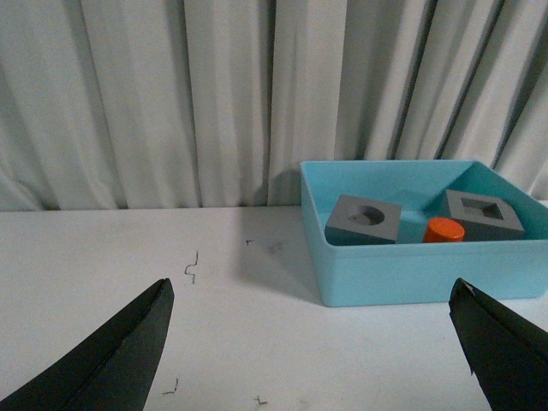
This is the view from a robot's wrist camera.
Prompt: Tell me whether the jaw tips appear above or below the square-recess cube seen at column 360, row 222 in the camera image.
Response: below

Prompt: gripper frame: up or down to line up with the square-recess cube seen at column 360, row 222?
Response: down

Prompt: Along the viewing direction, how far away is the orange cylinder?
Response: ~16.8 in

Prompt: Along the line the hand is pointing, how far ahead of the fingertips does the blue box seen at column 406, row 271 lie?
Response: ~9.1 in

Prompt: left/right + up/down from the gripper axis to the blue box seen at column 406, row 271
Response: right by 5.7 in, then down by 7.5 in

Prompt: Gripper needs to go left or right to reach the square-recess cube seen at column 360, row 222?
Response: right

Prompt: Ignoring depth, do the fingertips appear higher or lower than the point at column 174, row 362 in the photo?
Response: higher

